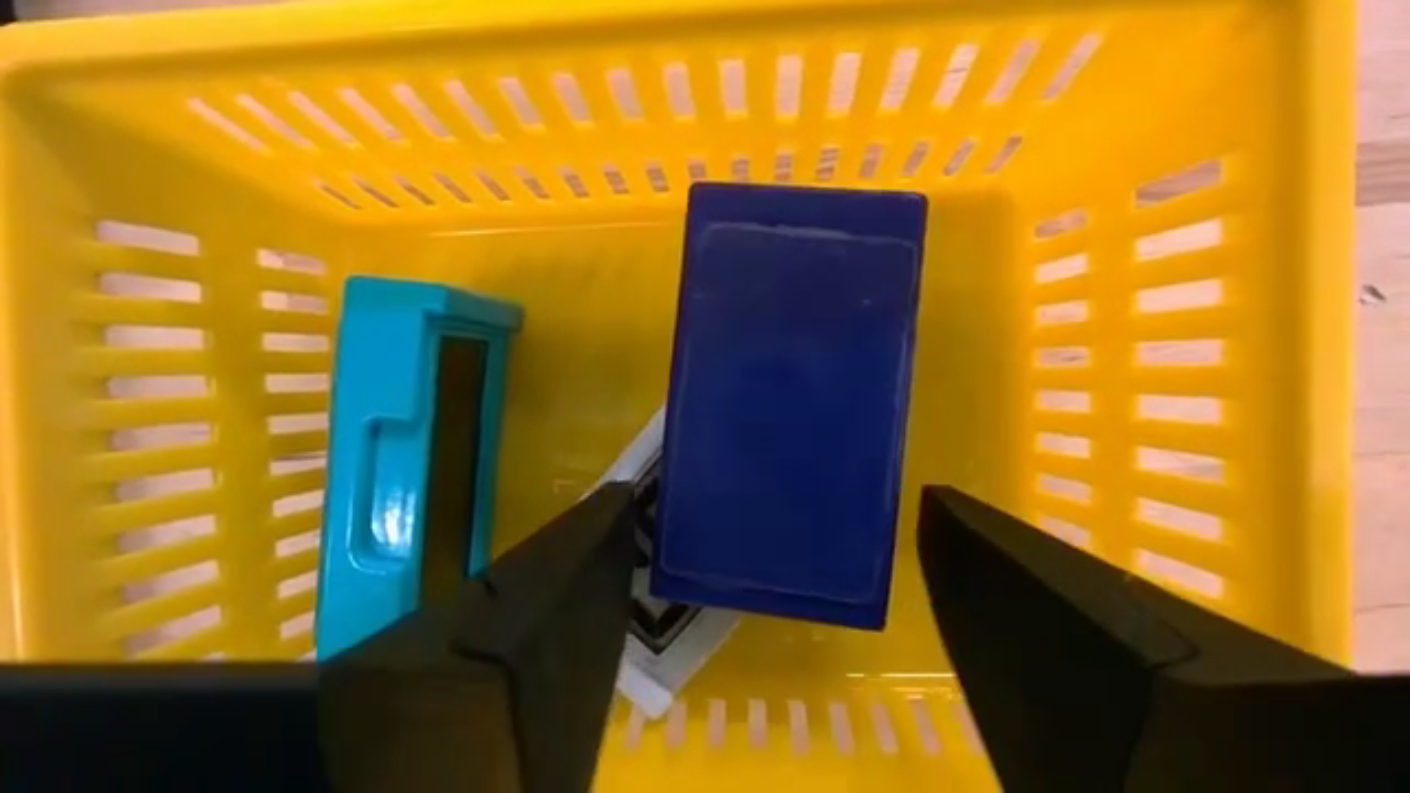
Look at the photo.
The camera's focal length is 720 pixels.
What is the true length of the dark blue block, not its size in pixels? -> 5.7 centimetres
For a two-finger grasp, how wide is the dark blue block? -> 3.1 centimetres
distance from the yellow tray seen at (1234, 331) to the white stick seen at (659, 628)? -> 9.1 centimetres
